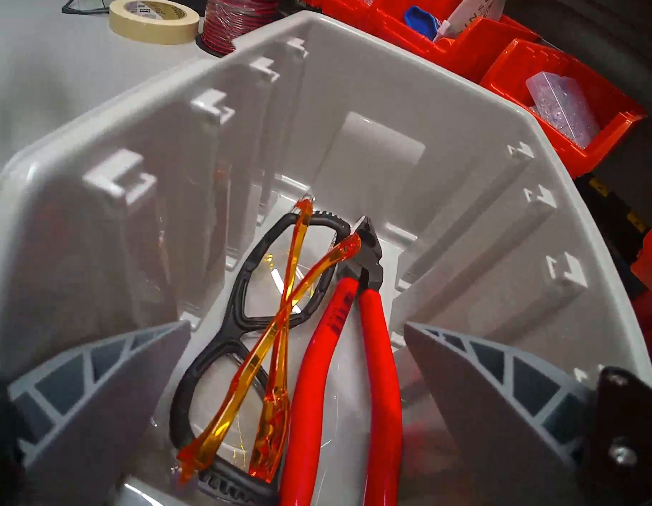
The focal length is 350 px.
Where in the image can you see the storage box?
(53, 198)

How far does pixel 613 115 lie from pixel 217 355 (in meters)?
0.40

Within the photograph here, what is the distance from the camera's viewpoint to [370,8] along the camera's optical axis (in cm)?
30.7

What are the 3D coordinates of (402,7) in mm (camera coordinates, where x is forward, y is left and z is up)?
(314, -78, 239)

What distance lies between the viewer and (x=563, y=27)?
1.104 ft

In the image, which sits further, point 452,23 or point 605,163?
point 605,163

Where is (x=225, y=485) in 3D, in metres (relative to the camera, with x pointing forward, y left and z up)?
(0.126, 0.038, -0.090)

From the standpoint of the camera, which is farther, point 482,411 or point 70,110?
point 70,110

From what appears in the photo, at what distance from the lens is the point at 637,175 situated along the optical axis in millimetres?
309

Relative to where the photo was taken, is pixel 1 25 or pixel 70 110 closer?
pixel 70 110

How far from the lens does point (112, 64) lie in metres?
0.31

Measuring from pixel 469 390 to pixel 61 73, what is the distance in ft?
1.31

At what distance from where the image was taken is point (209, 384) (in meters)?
0.16

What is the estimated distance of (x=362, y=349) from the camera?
0.20m

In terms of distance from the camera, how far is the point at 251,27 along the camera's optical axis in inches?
15.19

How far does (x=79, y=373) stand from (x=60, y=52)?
1.308 ft

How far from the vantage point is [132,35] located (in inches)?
14.10

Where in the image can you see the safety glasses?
[242, 357]

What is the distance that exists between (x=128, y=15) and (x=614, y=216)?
2.065 feet
